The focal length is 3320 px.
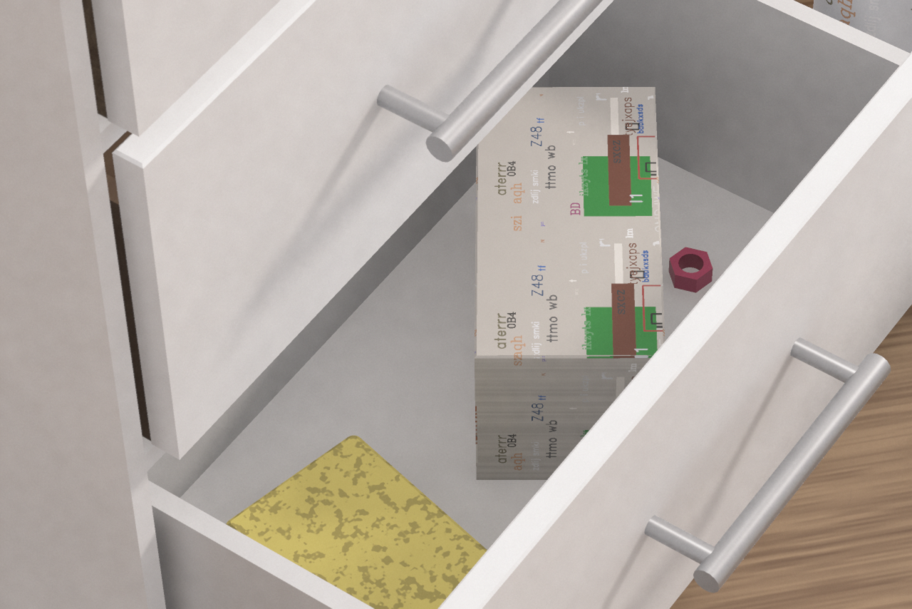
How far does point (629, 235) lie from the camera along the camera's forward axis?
1.28 m

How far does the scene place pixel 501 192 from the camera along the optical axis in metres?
1.30

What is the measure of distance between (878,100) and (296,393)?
10.49 inches

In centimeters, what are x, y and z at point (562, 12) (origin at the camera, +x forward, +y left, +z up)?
(114.2, -3.7, 10.0)

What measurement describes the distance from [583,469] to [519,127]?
235 millimetres

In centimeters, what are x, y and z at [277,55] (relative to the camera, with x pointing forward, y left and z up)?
(104.8, 5.6, 7.8)

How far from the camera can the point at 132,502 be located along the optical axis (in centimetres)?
112.6

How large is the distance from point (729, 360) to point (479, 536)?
14.6 centimetres

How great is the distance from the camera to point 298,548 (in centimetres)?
124.8

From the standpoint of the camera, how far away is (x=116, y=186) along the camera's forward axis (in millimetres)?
1038

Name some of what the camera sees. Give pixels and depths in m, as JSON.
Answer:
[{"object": "box", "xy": [563, 271], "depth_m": 1.274}]

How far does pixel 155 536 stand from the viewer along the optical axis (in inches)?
45.36

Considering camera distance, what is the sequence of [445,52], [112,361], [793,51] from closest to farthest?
[112,361] → [445,52] → [793,51]

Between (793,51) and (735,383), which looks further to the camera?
(793,51)

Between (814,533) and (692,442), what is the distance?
0.12 m

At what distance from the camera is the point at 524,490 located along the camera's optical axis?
4.267 ft

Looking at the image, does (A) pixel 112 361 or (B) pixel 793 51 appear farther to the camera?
(B) pixel 793 51

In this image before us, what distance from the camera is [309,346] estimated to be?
134.0cm
